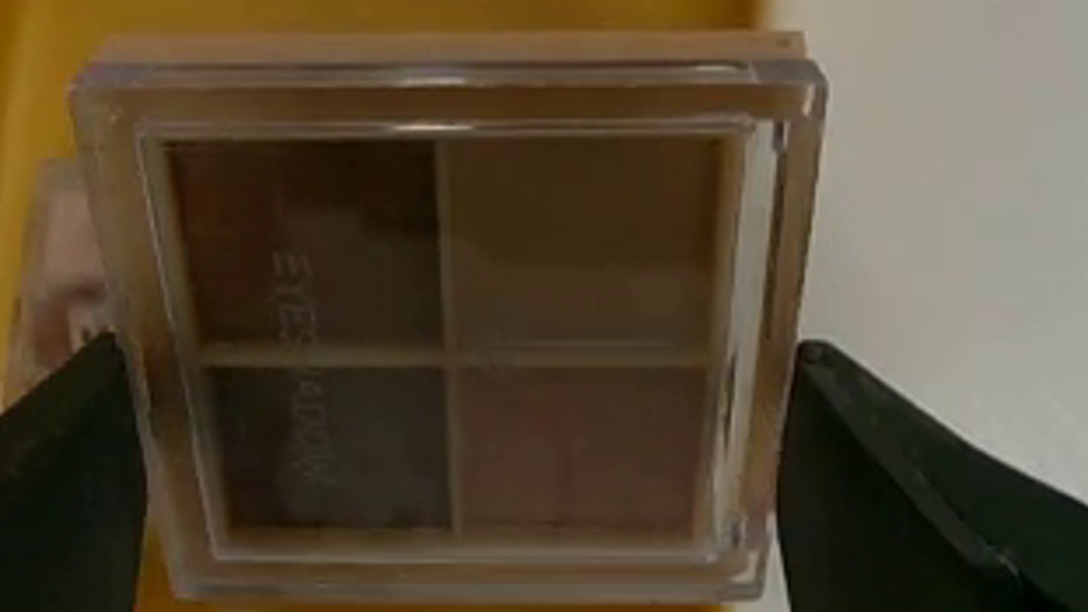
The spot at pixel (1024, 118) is 0.0 cm above the table.
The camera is 29.5 cm above the table.
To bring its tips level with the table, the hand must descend 14.8 cm.
